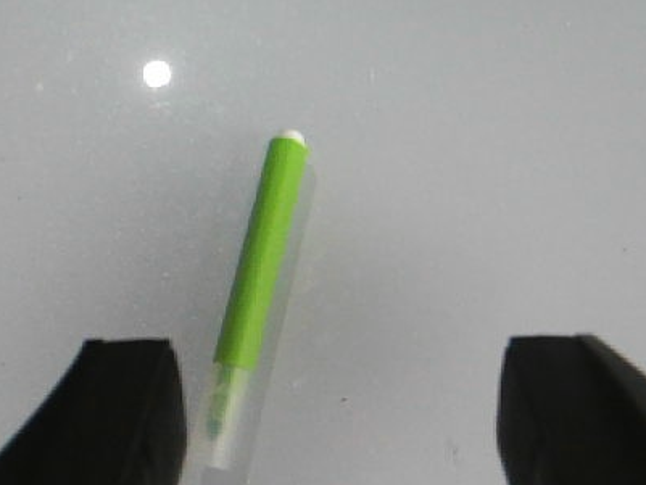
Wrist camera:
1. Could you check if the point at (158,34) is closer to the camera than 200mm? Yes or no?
no
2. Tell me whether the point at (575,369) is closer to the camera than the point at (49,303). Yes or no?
yes
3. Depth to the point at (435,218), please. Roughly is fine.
322mm from the camera.
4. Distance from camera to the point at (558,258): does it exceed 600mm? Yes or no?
no
